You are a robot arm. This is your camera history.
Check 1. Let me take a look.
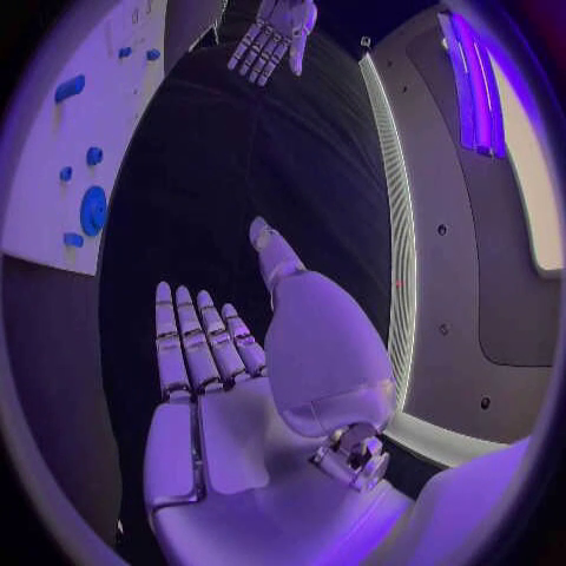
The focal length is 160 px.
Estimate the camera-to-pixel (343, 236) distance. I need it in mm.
approximately 931 mm
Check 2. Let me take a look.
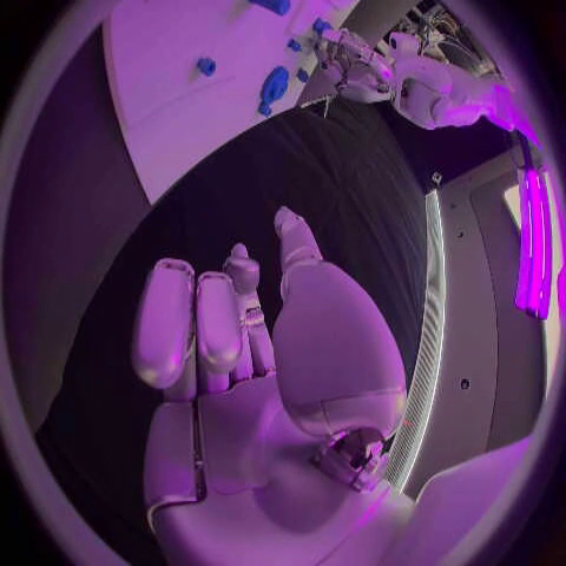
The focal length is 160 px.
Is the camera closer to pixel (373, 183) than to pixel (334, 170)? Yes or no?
no
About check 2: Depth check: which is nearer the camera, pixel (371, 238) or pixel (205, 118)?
pixel (205, 118)
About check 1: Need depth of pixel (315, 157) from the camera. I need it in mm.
approximately 875 mm
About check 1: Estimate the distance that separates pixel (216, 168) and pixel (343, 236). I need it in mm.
approximately 778 mm
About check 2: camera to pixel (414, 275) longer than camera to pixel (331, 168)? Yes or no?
yes
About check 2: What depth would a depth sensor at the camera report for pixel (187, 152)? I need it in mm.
approximately 171 mm
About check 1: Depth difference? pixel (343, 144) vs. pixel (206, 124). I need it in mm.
approximately 458 mm
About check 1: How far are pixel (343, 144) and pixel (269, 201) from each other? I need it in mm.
approximately 854 mm
